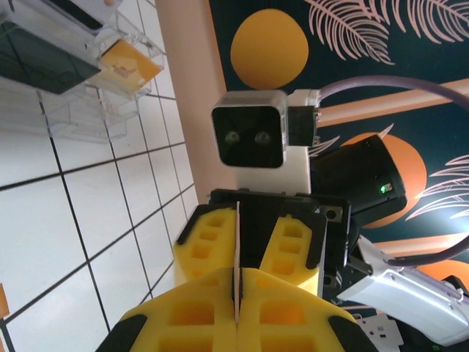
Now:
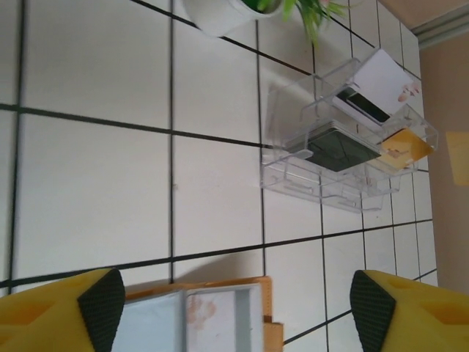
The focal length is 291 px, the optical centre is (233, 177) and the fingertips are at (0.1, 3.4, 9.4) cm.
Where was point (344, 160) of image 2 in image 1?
[64, 79]
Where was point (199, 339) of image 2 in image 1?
out of view
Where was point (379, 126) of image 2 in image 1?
[92, 35]
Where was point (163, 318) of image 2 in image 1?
out of view
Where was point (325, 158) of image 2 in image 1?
[34, 75]
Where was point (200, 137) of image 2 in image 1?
out of view
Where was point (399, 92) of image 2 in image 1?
out of view
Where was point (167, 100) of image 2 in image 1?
out of view
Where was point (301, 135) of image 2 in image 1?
out of view
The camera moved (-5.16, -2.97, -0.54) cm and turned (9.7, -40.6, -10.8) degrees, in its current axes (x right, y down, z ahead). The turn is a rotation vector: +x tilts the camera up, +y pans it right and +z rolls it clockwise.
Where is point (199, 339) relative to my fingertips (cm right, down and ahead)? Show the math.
In image 1: out of view, so can't triangulate
Estimated depth: about 21.6 cm
Right of the camera: about -2.5 cm
Down from the camera: about 12.2 cm
From the fingertips = (right, down, depth) - fingertips = (-2.5, 12.2, 21.6) - (0.1, 3.4, 9.4) = (-2.6, 8.8, 12.2) cm
Would closing now pinch that exact spot? no
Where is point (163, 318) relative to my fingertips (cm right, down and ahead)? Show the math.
In image 1: out of view, so can't triangulate
Estimated depth: about 20.3 cm
Right of the camera = (x - centre x) * depth / focal length = (163 - 233) * 20.3 / 291 = -4.9 cm
Down from the camera = (y - centre y) * depth / focal length = (318 - 177) * 20.3 / 291 = 9.8 cm
From the fingertips = (right, down, depth) - fingertips = (-4.9, 9.8, 20.3) - (0.1, 3.4, 9.4) = (-5.0, 6.4, 10.9) cm
Would closing now pinch that exact spot? no
